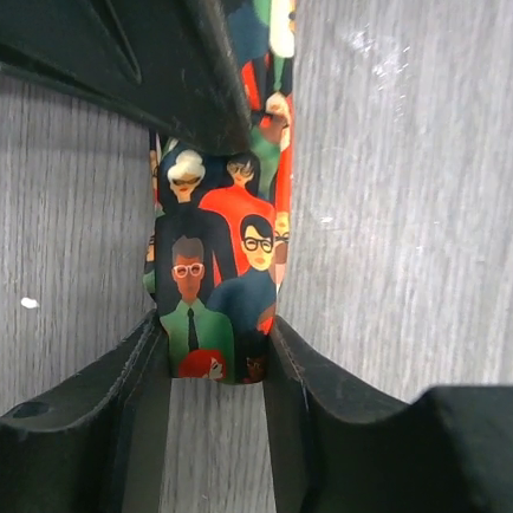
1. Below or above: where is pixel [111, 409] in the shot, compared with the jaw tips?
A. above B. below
B
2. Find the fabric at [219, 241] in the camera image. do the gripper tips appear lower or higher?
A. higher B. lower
B
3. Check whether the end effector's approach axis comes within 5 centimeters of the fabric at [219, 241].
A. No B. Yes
B
